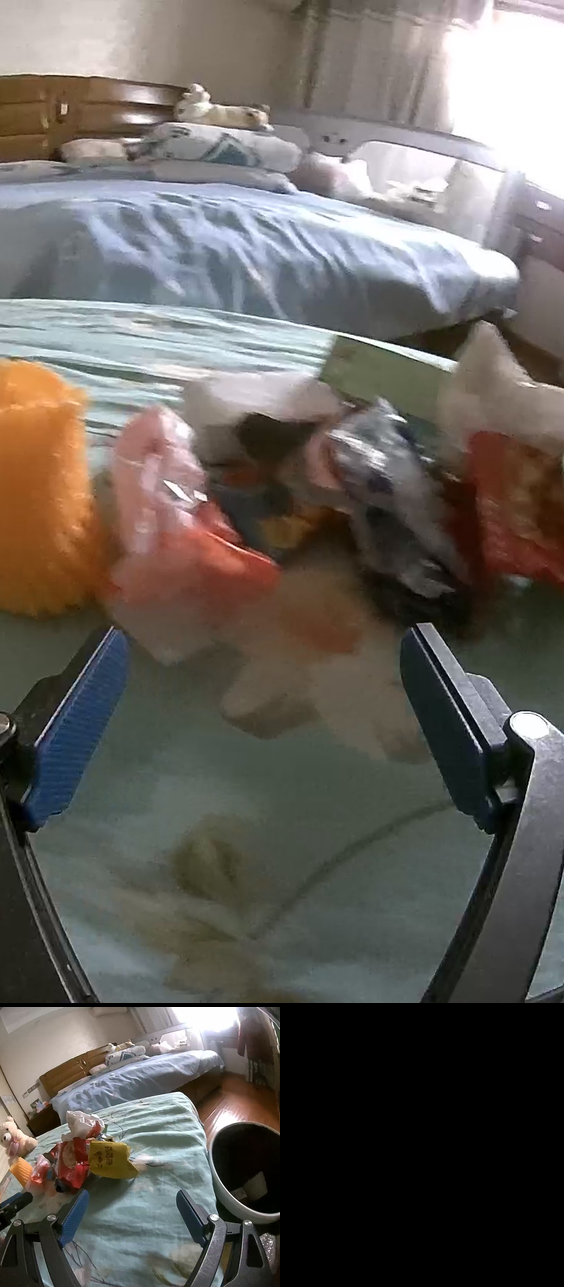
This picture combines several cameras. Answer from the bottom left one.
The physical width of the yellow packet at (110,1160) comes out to 5cm.
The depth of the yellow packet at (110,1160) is 17cm.
